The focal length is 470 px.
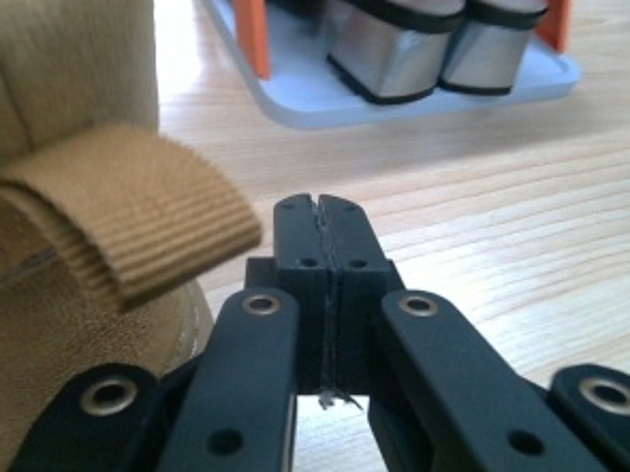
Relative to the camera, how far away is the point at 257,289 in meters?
0.081

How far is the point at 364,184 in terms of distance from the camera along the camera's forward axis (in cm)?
23.9

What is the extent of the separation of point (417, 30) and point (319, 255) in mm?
186

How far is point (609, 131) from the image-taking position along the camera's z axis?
1.057 ft

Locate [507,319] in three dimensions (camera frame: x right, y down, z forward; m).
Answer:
(0.083, 0.036, 0.207)

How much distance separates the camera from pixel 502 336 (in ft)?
0.657

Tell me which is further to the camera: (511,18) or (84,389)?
(511,18)

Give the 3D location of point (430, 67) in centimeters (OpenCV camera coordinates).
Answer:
(6.2, -9.2, 25.7)

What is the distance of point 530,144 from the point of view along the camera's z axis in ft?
0.960

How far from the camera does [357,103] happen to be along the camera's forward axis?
26.0cm

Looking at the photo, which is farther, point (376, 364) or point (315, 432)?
point (315, 432)

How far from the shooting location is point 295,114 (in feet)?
0.810

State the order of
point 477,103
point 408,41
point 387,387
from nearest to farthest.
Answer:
1. point 387,387
2. point 408,41
3. point 477,103

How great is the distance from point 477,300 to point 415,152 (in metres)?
0.093

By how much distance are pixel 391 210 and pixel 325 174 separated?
38 mm

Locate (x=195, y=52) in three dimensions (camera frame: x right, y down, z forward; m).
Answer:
(-0.073, -0.111, 0.278)

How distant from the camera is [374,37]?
24.5 centimetres

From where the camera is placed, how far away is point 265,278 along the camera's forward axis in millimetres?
93

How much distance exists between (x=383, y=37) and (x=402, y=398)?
0.212m

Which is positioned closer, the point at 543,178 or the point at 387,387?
the point at 387,387

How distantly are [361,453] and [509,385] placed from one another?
0.368 feet

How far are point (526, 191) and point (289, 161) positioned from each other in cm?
13.3

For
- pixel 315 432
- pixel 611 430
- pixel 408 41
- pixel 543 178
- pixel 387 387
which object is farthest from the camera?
pixel 543 178
